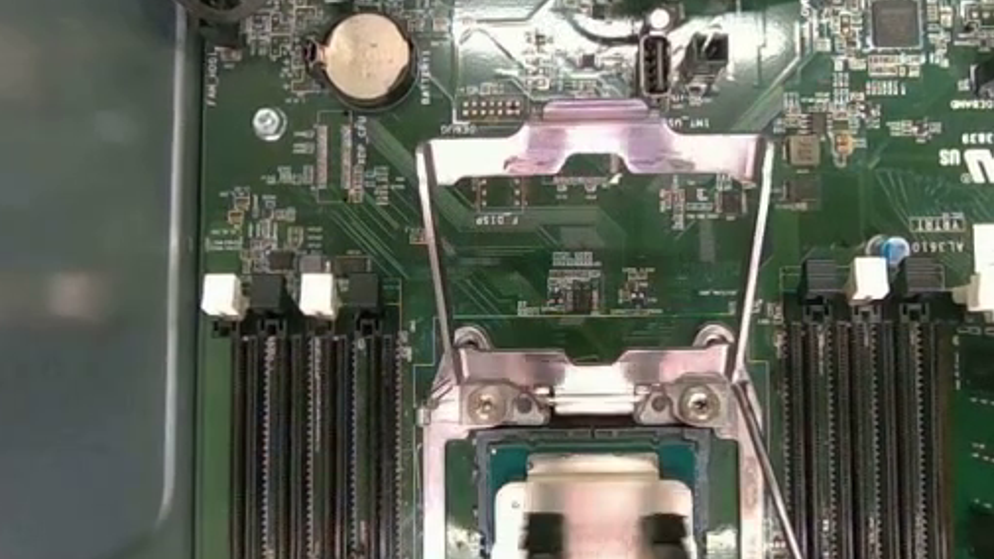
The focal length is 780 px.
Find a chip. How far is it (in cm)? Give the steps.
Pixel: (894, 18)
Edge pixels: (870, 23), (920, 23)
Apparent size = 920 - 870 = 50 px
Real size ≈ 1.2 cm
Distance from the camera = focal length · real size / apparent size = 780 · 1.2 / 50 = 18.7 cm
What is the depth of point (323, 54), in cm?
17.6
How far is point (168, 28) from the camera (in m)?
0.172
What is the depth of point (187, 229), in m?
0.177
